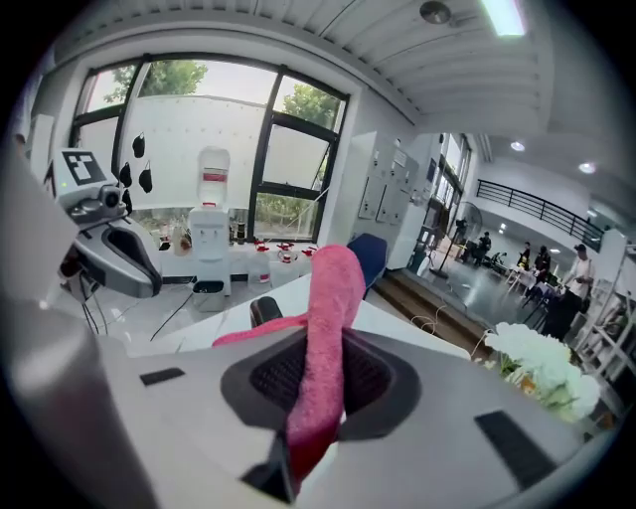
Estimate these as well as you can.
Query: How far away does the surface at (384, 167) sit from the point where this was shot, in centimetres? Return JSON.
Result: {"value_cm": 141.2}
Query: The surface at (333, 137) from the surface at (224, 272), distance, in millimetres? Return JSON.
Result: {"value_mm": 2059}
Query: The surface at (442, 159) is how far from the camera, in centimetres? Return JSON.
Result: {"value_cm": 295.8}
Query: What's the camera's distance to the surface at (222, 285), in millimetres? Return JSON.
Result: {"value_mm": 1182}
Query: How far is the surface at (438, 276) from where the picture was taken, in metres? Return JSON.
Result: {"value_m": 2.409}
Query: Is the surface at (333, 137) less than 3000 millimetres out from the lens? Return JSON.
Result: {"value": true}
